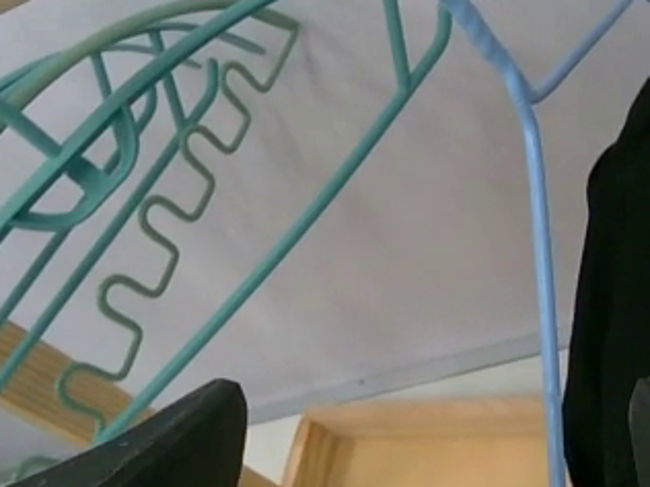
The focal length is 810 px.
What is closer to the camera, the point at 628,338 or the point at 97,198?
the point at 628,338

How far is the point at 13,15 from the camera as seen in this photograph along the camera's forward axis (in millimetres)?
546

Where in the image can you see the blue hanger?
(513, 89)

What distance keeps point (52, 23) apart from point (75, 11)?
2.1cm

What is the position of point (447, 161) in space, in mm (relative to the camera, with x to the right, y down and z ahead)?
(91, -61, 596)

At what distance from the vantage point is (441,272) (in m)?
0.70

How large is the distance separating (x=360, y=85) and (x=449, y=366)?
0.35m

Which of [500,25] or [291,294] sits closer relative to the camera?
[500,25]

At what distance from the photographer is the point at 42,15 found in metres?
0.54

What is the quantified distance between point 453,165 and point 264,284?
0.760ft

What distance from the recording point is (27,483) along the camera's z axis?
0.325ft

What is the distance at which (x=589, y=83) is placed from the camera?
522 millimetres

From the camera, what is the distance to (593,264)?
310mm

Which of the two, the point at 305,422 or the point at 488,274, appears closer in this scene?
the point at 488,274

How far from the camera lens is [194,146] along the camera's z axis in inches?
24.23

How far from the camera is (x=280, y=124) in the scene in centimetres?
58.7

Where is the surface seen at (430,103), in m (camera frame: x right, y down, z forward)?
(0.073, -0.096, 0.554)

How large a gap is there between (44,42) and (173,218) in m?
0.18
